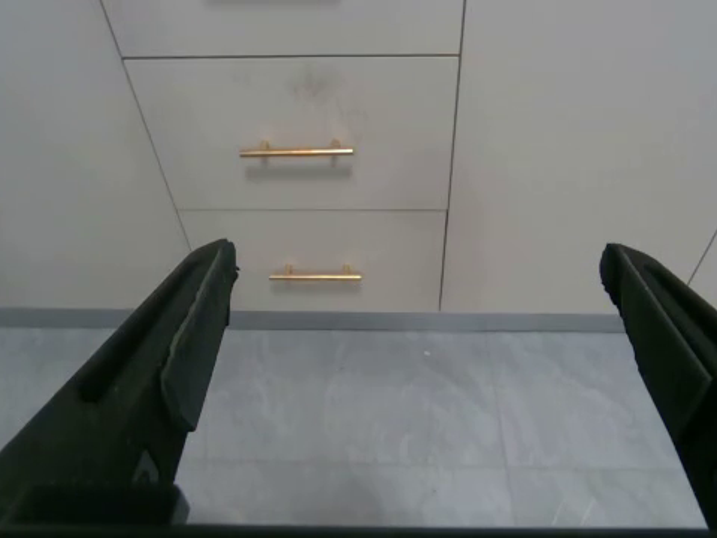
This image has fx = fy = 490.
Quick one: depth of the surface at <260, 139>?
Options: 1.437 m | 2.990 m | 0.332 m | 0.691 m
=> 0.691 m
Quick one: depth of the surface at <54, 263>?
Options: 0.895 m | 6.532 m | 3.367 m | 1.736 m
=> 0.895 m
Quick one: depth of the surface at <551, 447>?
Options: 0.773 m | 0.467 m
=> 0.773 m
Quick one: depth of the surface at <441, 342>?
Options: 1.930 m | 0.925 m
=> 0.925 m
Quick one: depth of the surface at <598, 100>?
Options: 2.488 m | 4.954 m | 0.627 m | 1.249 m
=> 0.627 m
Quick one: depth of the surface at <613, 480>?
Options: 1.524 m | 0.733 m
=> 0.733 m
